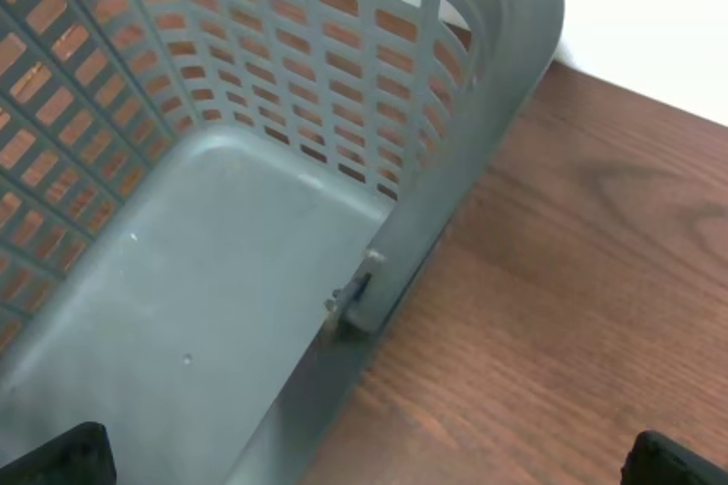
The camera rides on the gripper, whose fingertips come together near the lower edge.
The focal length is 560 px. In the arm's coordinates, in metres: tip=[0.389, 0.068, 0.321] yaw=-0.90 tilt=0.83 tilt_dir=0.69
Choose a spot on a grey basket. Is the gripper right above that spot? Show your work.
Grey basket: at (475, 112)
Spot straight below the gripper: (385, 476)
Offset right in the image ≈ 0.031 m
Offset up in the image ≈ 0.107 m
Image right, in the arm's axes = (cos(yaw), sin(yaw)) = (cos(-0.90), sin(-0.90)) = (0.622, -0.783)
Image up, in the arm's axes = (-sin(yaw), cos(yaw)) = (0.783, 0.622)
Move = offset right × image right + offset up × image up = 0.031 × (0.622, -0.783) + 0.107 × (0.783, 0.622) = (0.103, 0.042) m
Target = tip + move = (0.389, 0.068) + (0.103, 0.042) = (0.492, 0.110) m
Distance to move = √(0.103² + 0.042²) = 0.111 m
Lined up (within 0.02 m)? 0.111 ≥ 0.02, so no
